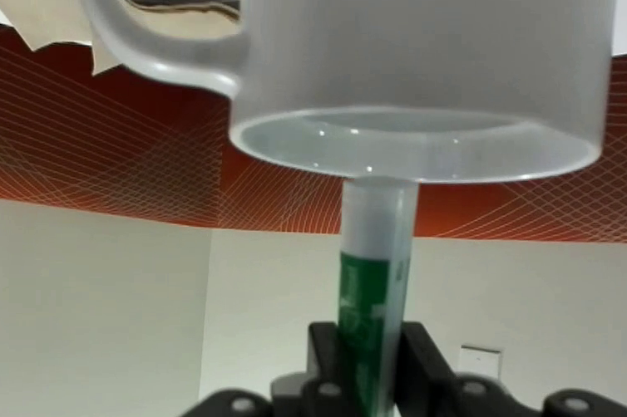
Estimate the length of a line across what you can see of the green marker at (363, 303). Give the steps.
Physical size: about 1.6 cm
Edge pixels: (339, 301), (403, 308)
Size in pixels = sqrt((403 - 339)^2 + (308 - 301)^2) = 64 px
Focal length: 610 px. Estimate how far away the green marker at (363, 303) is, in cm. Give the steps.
Distance = focal length * physical size / size in pixels = 610 * 1.6 / 64 = 15.2 cm
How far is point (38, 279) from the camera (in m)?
1.246
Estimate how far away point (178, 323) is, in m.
1.597
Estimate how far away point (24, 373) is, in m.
1.254
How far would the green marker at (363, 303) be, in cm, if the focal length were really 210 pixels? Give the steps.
Distance = focal length * physical size / size in pixels = 210 * 1.6 / 64 = 5.2 cm
